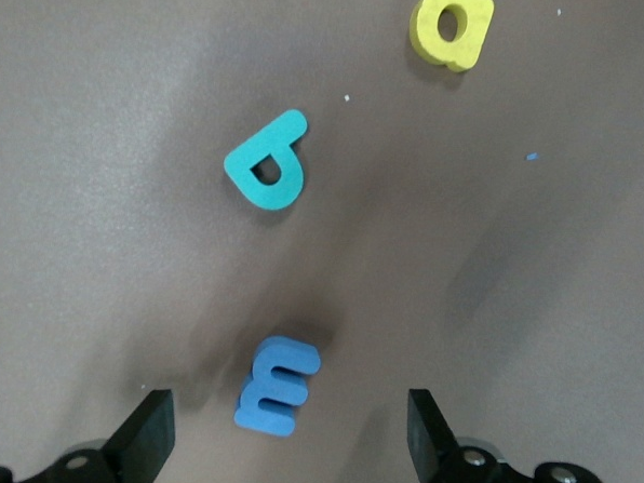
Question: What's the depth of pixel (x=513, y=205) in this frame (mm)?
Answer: 162 millimetres.

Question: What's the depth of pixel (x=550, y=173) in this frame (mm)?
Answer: 162 millimetres.

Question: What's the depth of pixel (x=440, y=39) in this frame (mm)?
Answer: 140 millimetres.

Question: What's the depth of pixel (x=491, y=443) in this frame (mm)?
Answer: 182 millimetres.

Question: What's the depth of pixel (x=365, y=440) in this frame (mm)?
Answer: 173 millimetres.

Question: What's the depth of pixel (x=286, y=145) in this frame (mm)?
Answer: 139 millimetres.

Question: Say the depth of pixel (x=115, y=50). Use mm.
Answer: 132 millimetres.

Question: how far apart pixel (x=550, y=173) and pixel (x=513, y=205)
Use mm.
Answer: 19 millimetres.

